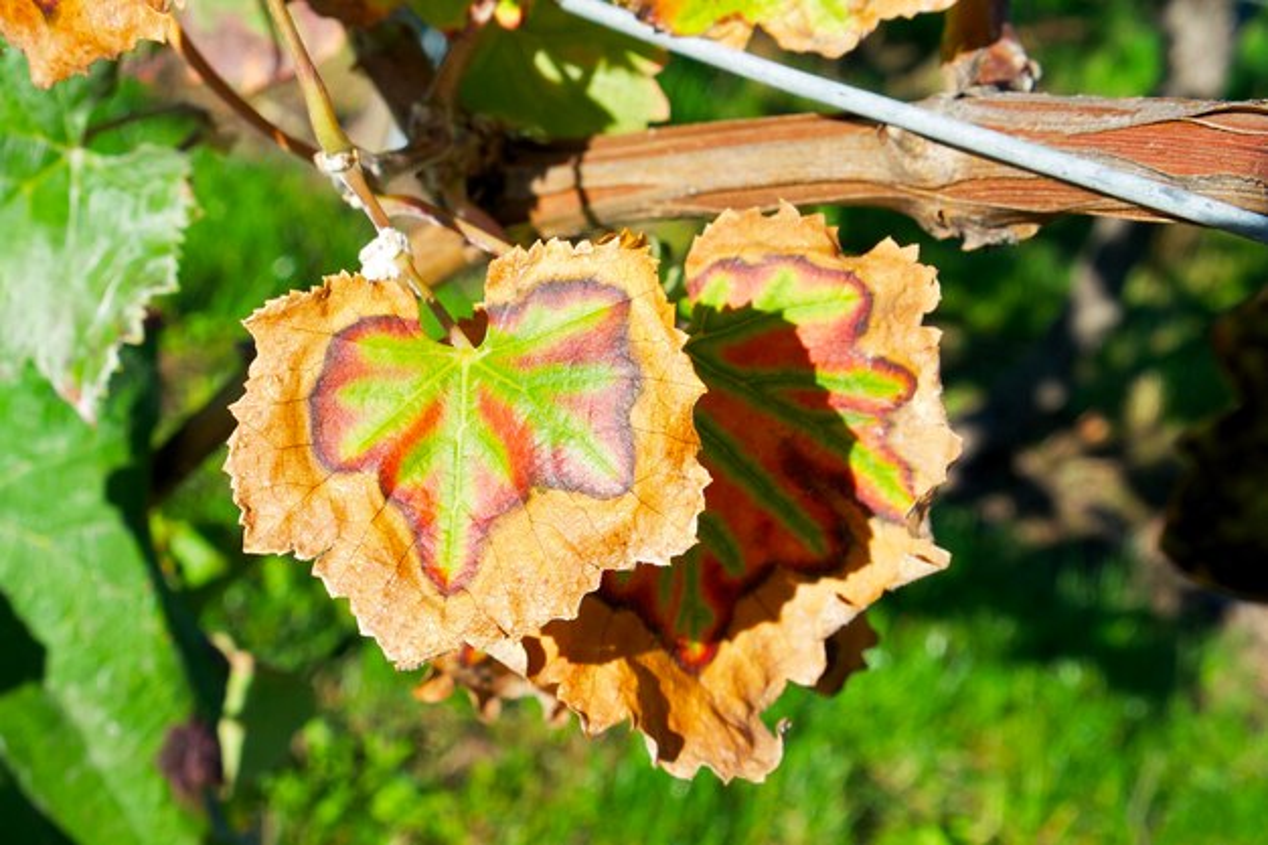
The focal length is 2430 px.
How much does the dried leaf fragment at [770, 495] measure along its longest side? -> In real life, the dried leaf fragment at [770, 495] is about 3.9 inches long.
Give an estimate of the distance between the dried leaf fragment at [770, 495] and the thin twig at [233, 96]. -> Going straight from the dried leaf fragment at [770, 495] to the thin twig at [233, 96] covers 5.3 inches.
